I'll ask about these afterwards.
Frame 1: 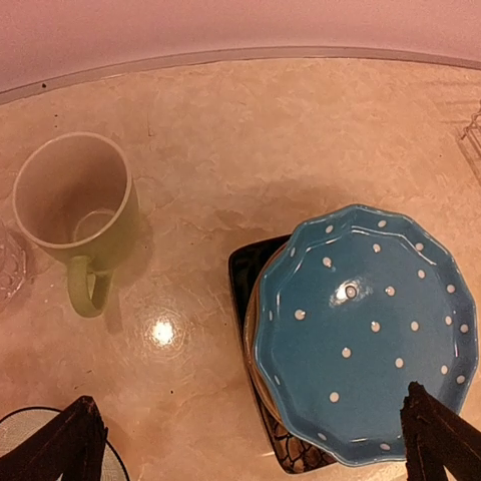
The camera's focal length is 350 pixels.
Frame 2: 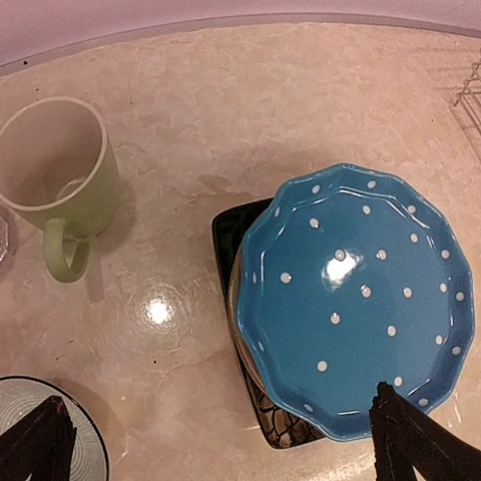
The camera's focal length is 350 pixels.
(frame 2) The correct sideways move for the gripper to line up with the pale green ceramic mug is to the left.
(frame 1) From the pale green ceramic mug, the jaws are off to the right as seen in the photo.
